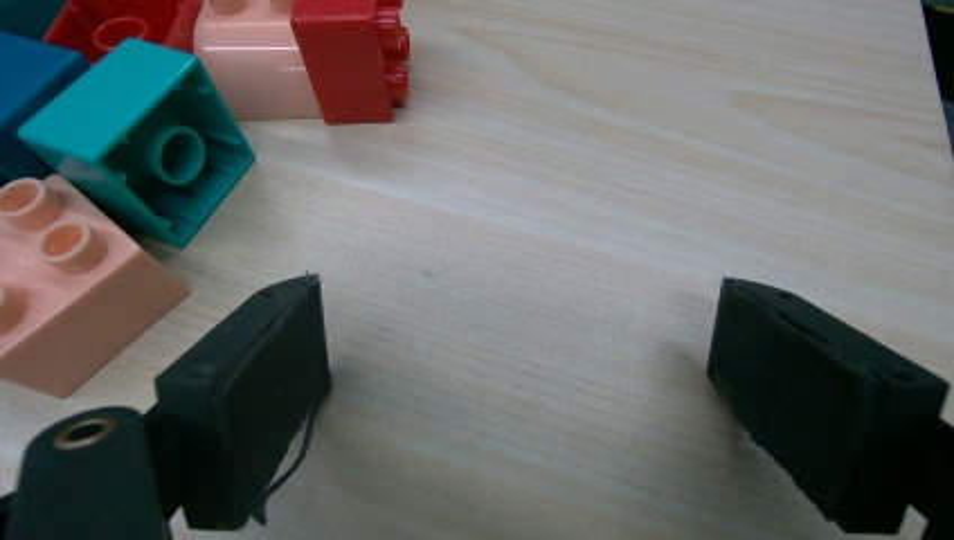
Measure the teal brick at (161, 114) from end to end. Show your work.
Physical size ≈ 3.6 cm
Edges: (95, 196), (201, 65)
Apparent size = √((201 − 95)² + (196 − 65)²) = 169 px
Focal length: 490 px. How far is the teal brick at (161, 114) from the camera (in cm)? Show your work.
Depth = focal length × physical size ÷ apparent size = 490 × 3.6 ÷ 169 = 10.4 cm
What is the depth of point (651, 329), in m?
0.11
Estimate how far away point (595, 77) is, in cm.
14.7
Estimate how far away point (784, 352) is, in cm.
6.8
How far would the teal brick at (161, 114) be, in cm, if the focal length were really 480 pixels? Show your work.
Depth = focal length × physical size ÷ apparent size = 480 × 3.6 ÷ 169 = 10.2 cm
